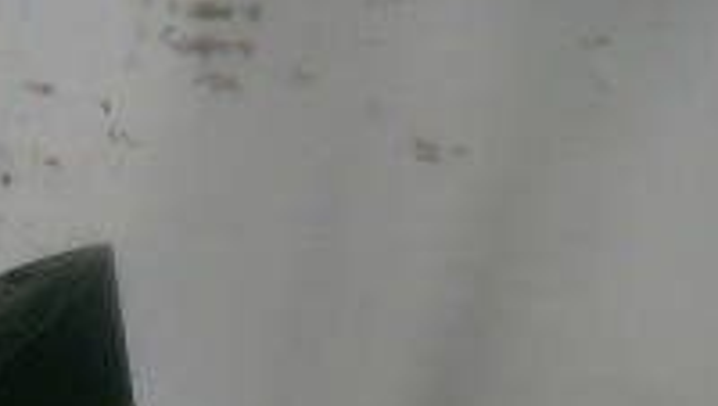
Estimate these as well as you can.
Q1. Say the depth of the spot at pixel (1, 55). Report lengths in cm.
A1. 25.9

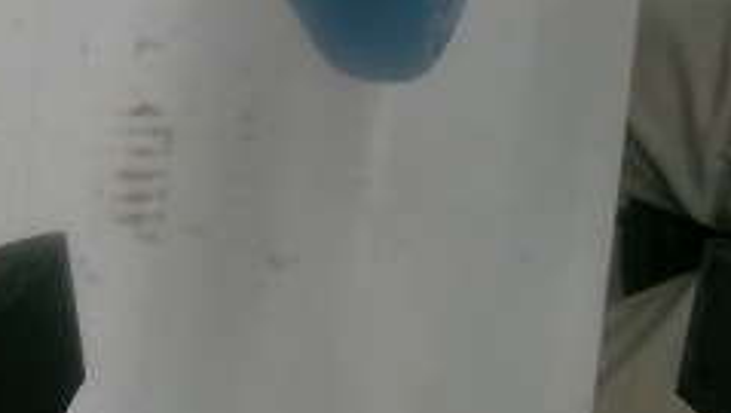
Q2. Say the depth of the spot at pixel (466, 191). Report lengths in cm.
A2. 33.3

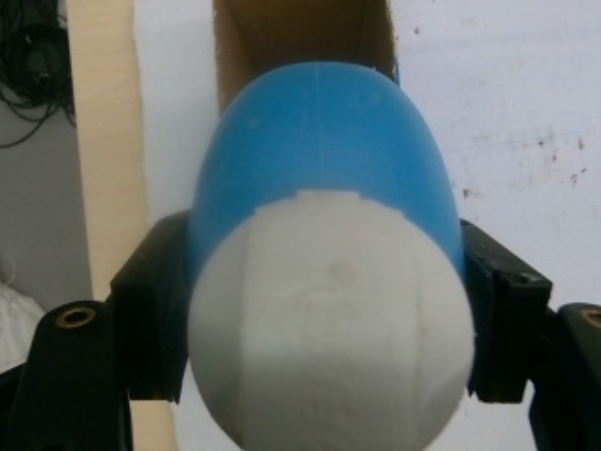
Q3. Say the depth of the spot at pixel (579, 53). Report lengths in cm.
A3. 37.0

